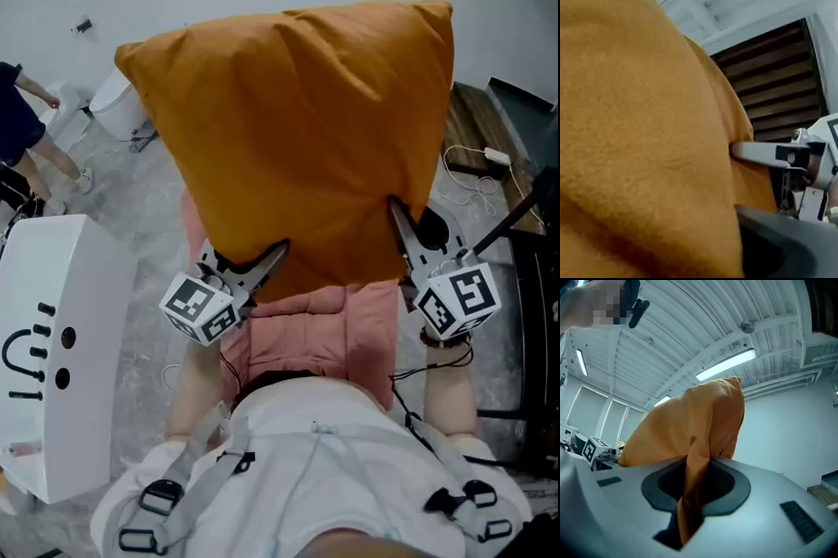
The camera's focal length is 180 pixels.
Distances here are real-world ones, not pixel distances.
**Q: distance between the spot at pixel column 697, row 4 and the spot at pixel column 717, row 51?**
0.70 metres

**distance camera the spot at pixel column 685, row 0**
1.48 metres

**Determine whether the spot at pixel column 733, row 73 is positioned farther from the camera than the spot at pixel column 734, row 6.**
yes

**The spot at pixel column 730, row 27 — depth?**
1.92 metres

